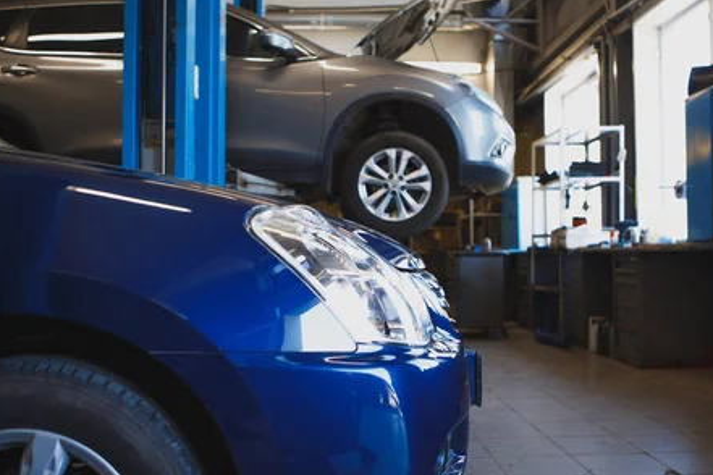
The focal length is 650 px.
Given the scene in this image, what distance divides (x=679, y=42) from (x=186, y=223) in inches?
296

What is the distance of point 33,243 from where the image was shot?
109 cm

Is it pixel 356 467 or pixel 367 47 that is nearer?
pixel 356 467

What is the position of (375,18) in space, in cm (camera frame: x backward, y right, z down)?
(-1040, 31, -348)

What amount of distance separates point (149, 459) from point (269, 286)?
0.33m

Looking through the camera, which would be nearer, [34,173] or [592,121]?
[34,173]

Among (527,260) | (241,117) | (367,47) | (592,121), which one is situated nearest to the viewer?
(241,117)

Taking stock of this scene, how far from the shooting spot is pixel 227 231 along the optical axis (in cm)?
114

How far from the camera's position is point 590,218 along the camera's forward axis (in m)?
8.59

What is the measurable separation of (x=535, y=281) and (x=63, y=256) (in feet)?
22.3

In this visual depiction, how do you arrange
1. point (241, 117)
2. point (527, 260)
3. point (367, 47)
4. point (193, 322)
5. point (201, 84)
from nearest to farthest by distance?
point (193, 322) < point (201, 84) < point (241, 117) < point (367, 47) < point (527, 260)

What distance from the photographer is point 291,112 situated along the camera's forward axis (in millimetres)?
4039

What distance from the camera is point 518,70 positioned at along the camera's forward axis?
11.0 m

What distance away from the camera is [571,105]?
34.2 feet

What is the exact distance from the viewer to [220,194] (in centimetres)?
123

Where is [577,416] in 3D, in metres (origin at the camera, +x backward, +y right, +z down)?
(-3.59, 1.22, 0.99)

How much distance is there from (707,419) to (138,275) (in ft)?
11.2

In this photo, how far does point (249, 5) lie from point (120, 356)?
4.97 metres

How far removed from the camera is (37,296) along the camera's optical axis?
1074 millimetres

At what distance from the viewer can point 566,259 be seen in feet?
21.5

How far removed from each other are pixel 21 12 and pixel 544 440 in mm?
3908

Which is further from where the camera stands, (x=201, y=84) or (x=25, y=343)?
(x=201, y=84)

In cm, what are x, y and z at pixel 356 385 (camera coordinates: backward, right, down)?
(-109, 0, 25)
